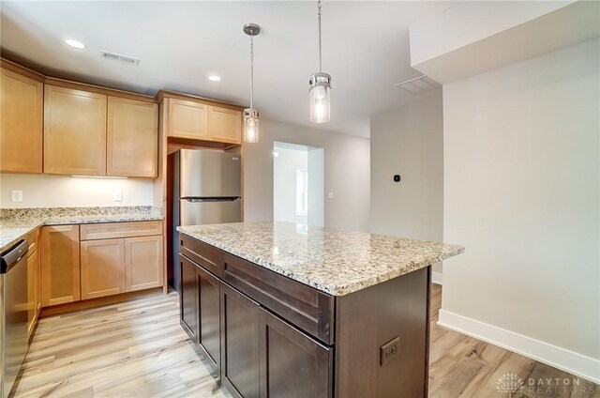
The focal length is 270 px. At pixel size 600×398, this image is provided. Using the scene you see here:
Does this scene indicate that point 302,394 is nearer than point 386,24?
Yes

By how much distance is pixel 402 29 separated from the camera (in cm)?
206

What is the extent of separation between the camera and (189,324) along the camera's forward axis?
2.04 meters

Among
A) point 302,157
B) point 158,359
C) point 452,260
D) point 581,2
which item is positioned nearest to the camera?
point 581,2

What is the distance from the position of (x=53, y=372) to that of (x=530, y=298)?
3.38 metres

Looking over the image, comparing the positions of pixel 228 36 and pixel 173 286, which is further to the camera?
pixel 173 286

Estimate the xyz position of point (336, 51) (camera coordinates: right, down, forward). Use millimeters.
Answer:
(314, -1283, 2365)

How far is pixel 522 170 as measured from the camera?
2047mm

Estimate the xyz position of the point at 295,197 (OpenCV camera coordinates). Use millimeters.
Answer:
(-114, -38, 7352)

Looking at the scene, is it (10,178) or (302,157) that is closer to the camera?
(10,178)

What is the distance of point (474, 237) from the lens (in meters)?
2.30

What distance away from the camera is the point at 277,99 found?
11.7 feet

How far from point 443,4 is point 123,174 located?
340 cm

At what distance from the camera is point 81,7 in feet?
5.96

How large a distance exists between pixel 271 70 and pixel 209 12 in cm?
93

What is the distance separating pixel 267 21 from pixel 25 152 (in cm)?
256

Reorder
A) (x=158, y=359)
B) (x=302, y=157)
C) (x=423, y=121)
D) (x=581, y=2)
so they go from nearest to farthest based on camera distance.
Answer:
(x=581, y=2), (x=158, y=359), (x=423, y=121), (x=302, y=157)

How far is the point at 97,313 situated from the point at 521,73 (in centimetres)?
431

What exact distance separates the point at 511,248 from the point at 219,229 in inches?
88.2

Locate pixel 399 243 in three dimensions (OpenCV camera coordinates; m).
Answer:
(0.53, 0.24, 1.46)

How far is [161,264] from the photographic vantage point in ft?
10.4

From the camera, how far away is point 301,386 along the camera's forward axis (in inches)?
38.9

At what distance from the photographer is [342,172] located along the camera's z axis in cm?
564
